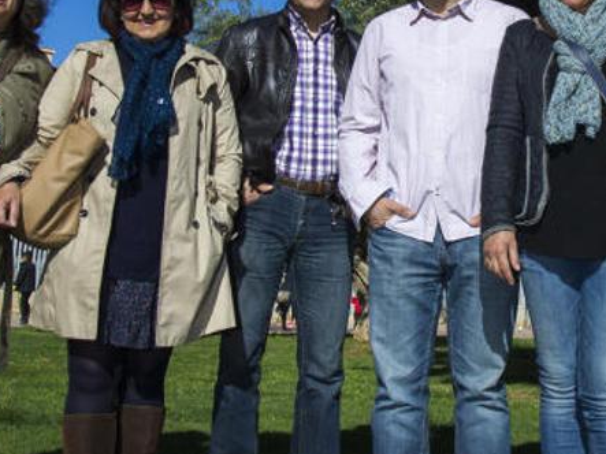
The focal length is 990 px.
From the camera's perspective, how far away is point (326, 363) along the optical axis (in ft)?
13.2

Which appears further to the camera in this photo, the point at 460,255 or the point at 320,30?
the point at 320,30

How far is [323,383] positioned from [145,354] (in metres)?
0.72

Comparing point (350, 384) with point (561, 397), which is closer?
point (561, 397)

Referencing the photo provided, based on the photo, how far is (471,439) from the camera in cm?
358

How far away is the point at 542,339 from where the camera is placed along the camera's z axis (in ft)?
11.0

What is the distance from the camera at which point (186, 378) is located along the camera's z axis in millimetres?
10748

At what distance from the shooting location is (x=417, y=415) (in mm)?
3699

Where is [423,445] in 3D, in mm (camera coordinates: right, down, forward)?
(461, 831, 3748)

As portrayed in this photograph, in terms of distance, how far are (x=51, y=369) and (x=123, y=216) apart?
24.7ft

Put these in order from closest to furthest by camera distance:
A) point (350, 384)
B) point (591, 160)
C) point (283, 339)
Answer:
point (591, 160), point (350, 384), point (283, 339)

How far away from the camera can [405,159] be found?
12.0ft

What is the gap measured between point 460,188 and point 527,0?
23.1 ft

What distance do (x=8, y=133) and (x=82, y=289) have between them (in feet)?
2.12

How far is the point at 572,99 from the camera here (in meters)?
3.25

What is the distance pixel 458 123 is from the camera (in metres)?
3.60

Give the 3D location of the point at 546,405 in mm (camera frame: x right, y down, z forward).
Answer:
(846, 621, 3368)

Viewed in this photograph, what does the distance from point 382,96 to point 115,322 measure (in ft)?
4.24

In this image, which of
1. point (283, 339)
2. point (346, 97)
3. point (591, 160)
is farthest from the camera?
point (283, 339)

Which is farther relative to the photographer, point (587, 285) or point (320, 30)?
point (320, 30)

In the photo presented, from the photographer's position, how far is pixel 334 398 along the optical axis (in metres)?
4.07

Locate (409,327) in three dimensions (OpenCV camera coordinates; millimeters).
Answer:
(399, 373, 3658)

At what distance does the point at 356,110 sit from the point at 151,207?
33.3 inches
